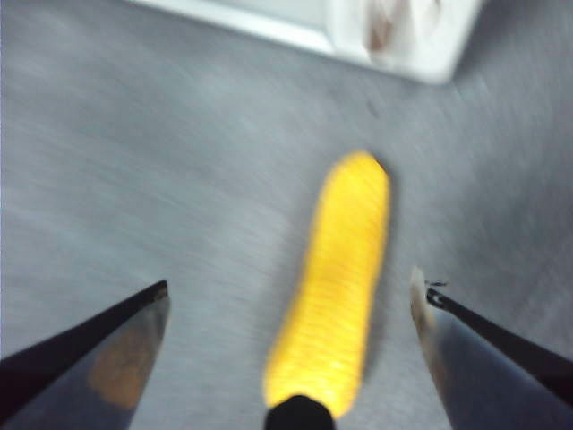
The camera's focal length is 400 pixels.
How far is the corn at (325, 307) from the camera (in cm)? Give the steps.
True span ≈ 13.2 cm
Opposite edges: (310, 396), (352, 153)
Apparent span = √((352 − 310)² + (396 − 153)²) = 247 px
Distance from the camera = focal length × true span / apparent span = 400 × 13.2 / 247 = 21.4 cm
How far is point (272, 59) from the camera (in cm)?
25.8
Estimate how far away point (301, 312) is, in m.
0.20
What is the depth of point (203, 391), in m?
0.21
